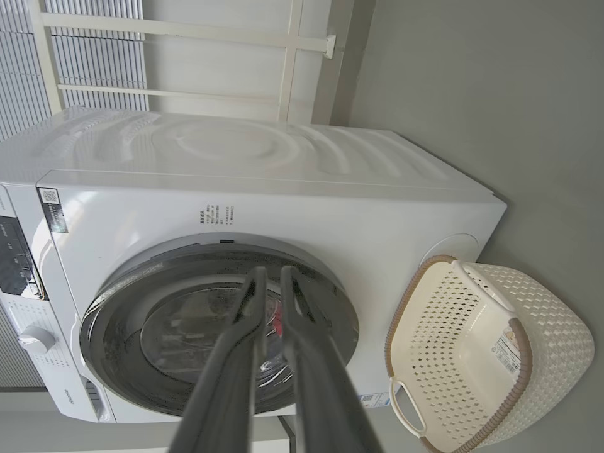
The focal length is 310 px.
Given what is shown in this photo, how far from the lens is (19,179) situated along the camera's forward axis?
1.150ft

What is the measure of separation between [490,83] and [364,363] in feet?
1.95

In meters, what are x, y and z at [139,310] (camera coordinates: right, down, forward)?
(-0.253, 0.132, 0.453)

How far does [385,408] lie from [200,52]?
130.4cm

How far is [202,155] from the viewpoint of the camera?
501 mm

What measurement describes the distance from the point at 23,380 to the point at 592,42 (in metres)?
2.53

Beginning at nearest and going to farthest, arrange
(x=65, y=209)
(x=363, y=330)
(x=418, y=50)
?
1. (x=65, y=209)
2. (x=363, y=330)
3. (x=418, y=50)

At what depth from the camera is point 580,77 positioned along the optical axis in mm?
433

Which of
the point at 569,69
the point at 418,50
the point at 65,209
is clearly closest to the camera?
the point at 65,209

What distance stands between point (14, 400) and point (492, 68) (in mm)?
2420

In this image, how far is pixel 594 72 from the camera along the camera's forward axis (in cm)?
41.6

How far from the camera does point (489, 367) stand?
577 mm

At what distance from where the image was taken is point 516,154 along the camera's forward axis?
53.0 centimetres

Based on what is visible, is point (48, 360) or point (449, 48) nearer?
point (48, 360)

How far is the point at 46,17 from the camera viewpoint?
86.4cm

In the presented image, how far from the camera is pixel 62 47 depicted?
941 millimetres

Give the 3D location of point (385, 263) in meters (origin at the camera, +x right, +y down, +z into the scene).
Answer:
(0.137, 0.061, 0.531)

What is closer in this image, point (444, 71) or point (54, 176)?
point (54, 176)

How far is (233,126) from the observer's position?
26.35 inches

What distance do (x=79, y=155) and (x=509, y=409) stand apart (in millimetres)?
640

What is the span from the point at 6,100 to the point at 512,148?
151.1cm

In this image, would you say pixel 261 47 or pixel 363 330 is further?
pixel 261 47

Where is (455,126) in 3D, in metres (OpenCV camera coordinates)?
(0.308, -0.202, 0.653)
